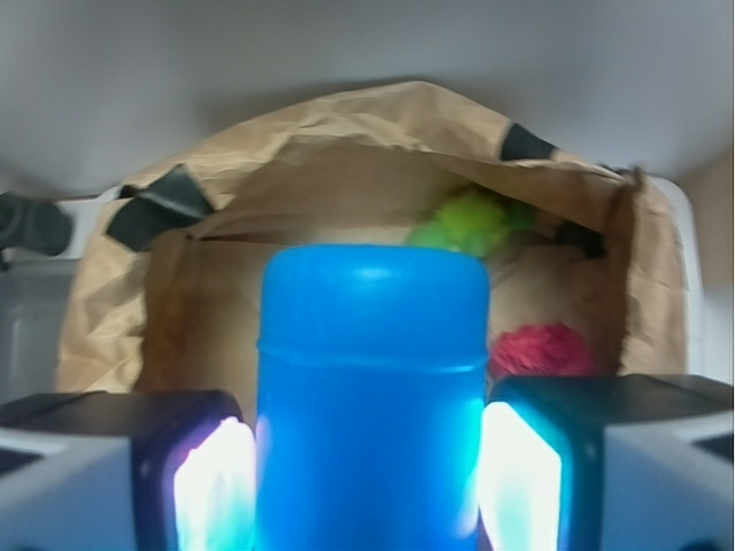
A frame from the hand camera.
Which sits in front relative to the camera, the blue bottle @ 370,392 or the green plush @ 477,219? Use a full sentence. Comparing how far the blue bottle @ 370,392 and the green plush @ 477,219 are from the camera, the nearer is the blue bottle.
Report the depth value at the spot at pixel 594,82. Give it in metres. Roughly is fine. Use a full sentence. The depth of the spot at pixel 594,82 is 0.16 m.
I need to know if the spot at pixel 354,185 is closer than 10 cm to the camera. No.
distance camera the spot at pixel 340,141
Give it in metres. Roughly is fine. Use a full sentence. The range from the camera to the spot at pixel 340,141 is 0.16 m.
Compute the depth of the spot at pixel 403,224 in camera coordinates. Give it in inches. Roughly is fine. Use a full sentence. The z-distance from the camera to the spot at pixel 403,224 is 10 in.
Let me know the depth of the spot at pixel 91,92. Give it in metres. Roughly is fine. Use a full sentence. The z-distance from the camera to the spot at pixel 91,92 is 0.17 m.
